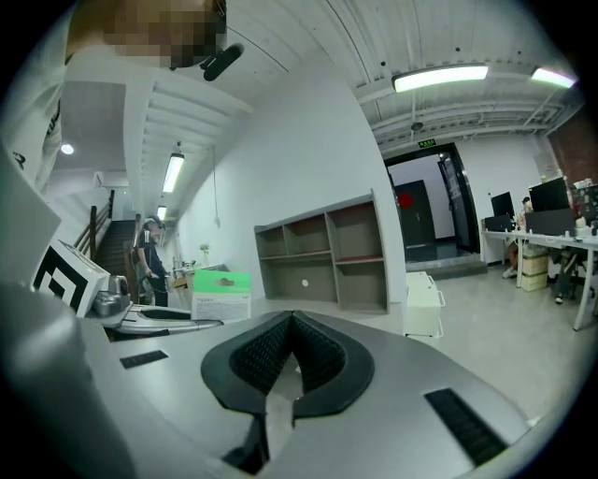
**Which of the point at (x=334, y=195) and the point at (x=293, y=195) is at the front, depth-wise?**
the point at (x=334, y=195)

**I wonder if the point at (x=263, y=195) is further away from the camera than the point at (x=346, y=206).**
yes

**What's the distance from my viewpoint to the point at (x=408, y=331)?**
76.8 cm

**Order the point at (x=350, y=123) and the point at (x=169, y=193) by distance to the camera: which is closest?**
the point at (x=350, y=123)

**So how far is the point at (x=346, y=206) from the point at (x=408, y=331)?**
102.3 cm

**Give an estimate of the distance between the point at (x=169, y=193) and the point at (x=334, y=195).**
350.8 cm

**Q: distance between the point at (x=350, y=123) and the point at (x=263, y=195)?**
79.9 cm

